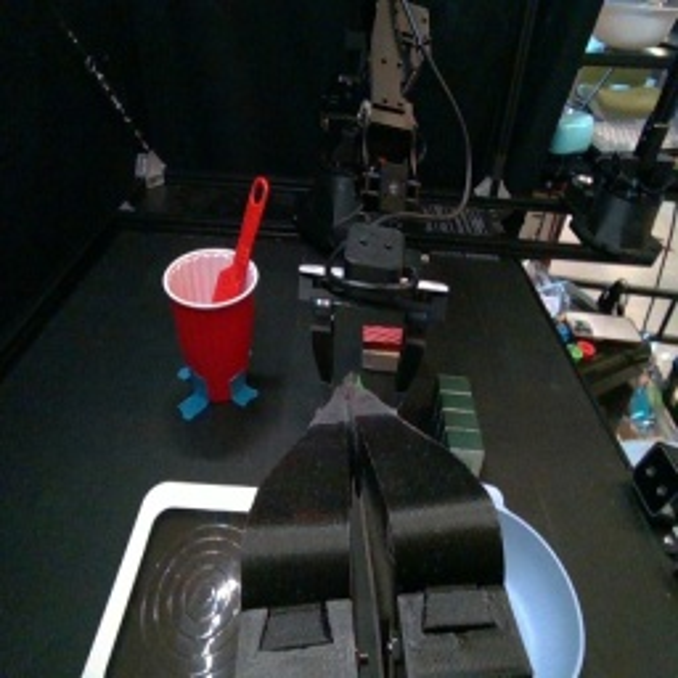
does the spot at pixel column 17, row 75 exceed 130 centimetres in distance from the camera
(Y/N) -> N
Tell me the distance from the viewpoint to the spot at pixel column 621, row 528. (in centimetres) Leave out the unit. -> 41.6
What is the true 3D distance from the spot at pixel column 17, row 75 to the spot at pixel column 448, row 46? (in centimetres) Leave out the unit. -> 74.2
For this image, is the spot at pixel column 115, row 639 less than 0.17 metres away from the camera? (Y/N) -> N
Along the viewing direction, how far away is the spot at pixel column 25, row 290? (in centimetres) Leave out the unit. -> 59.1
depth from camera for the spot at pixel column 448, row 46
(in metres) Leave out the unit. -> 0.843
